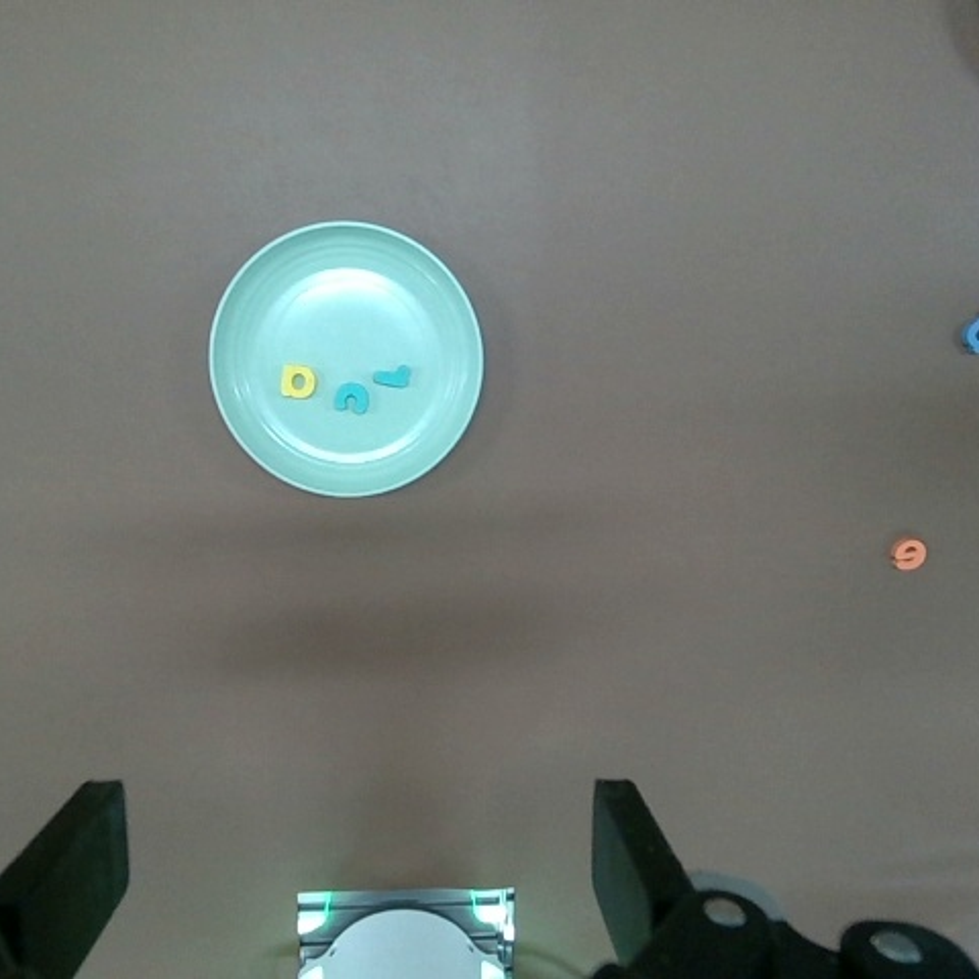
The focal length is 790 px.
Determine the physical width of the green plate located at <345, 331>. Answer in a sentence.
I'd say 7.8 inches.
